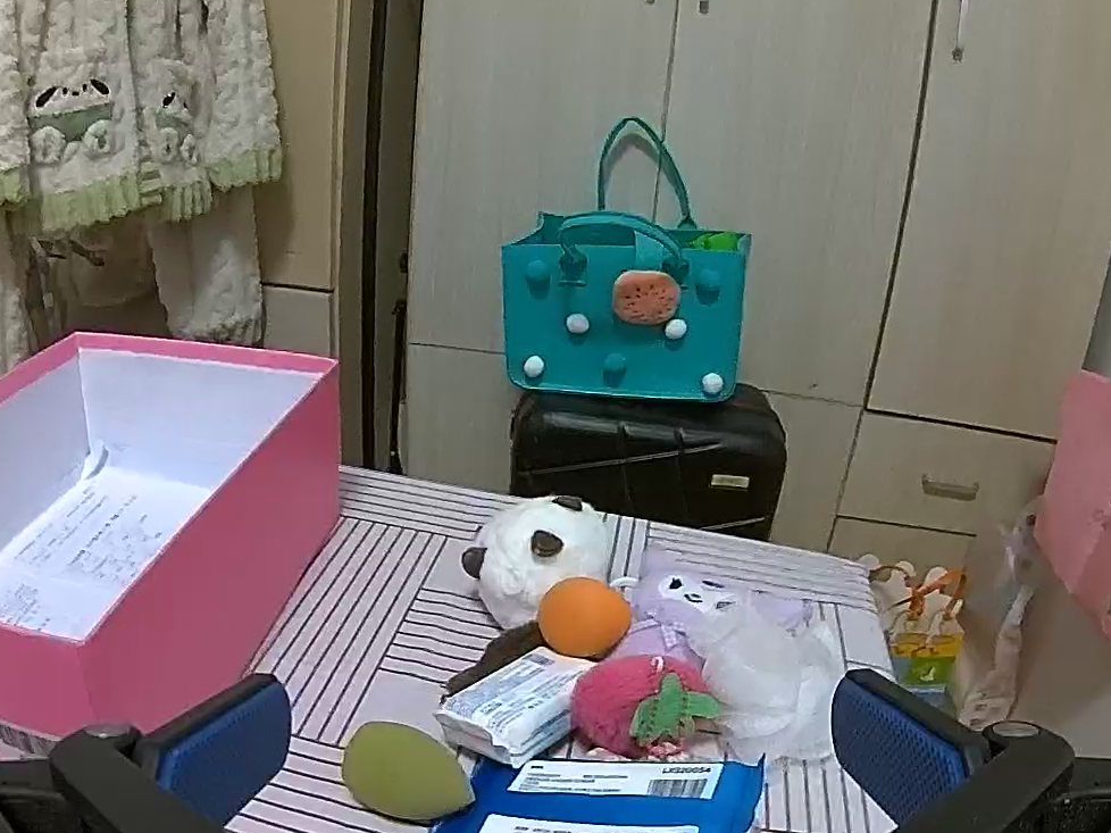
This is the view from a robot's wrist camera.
**Question:** The green makeup sponge — real length in mm? Number only.
**Answer:** 58

**Question:** The orange ball is how far from the camera in mm? Number only.
**Answer:** 416

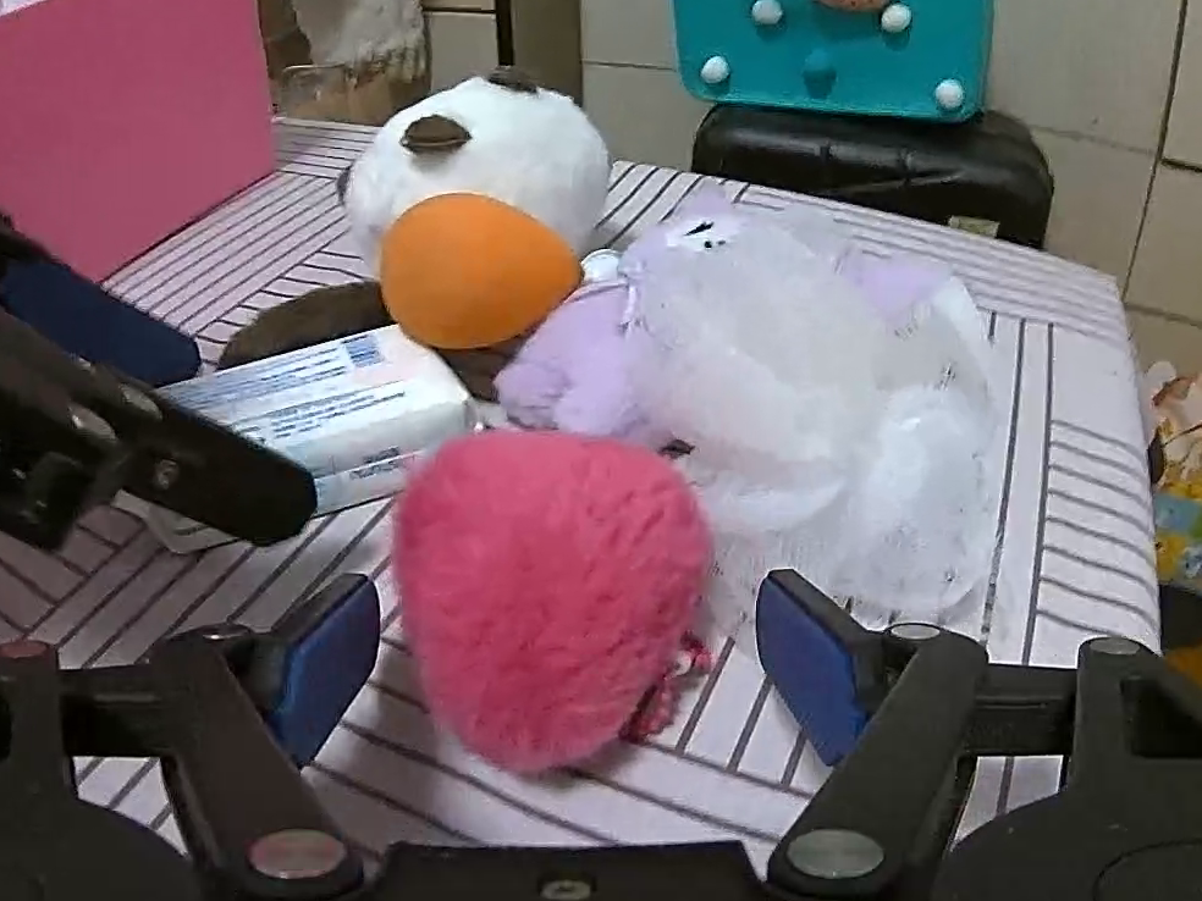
**Question:** The tissue pack is how far from the camera in mm? Number only.
**Answer:** 207

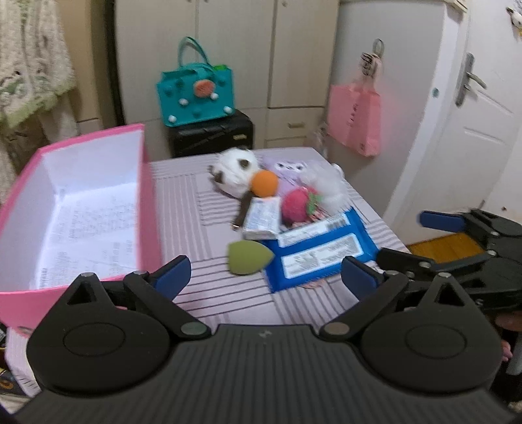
**Question:** The green teardrop sponge is how far from the camera in mm? Number only.
**Answer:** 268

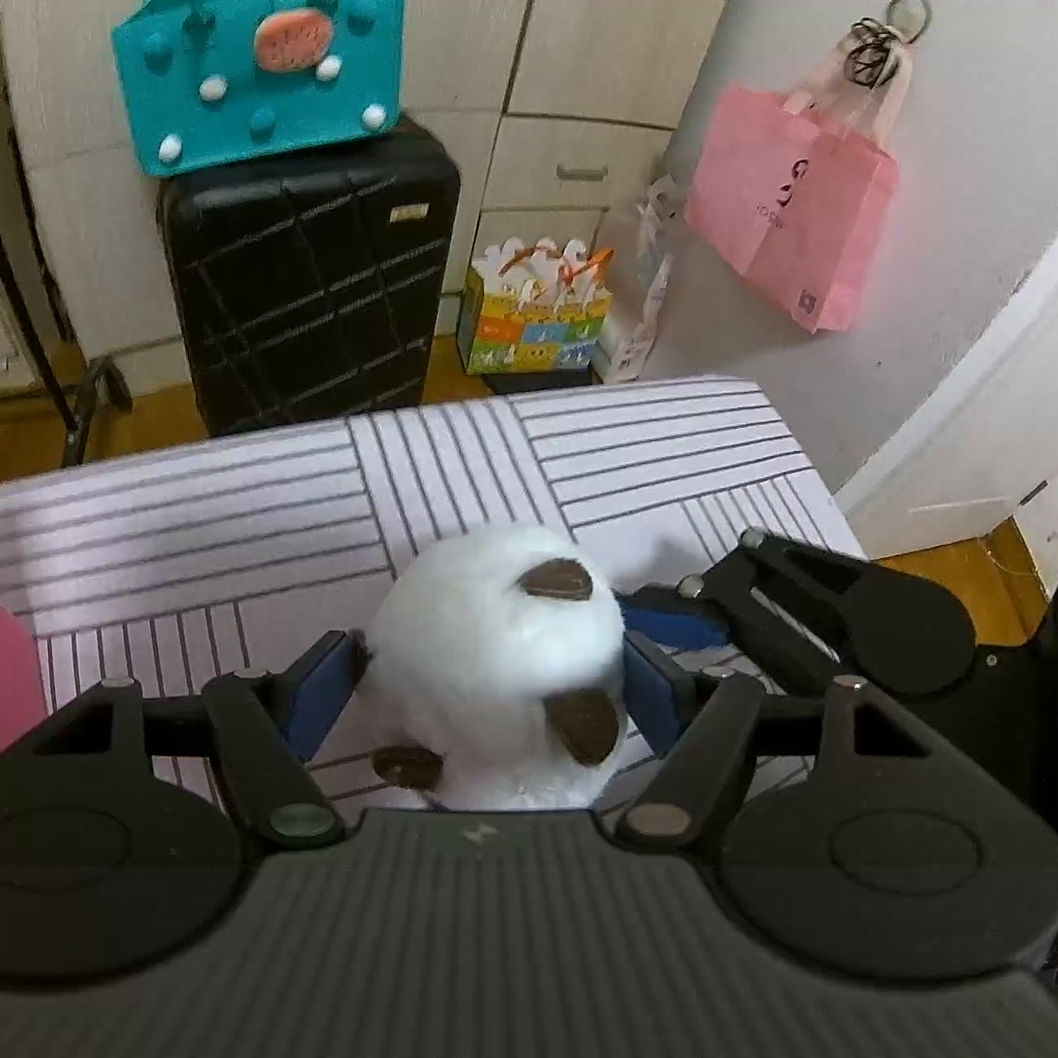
**Question:** The teal bag at [258, 73] is how far from the camera in mm? Number only.
**Answer:** 476

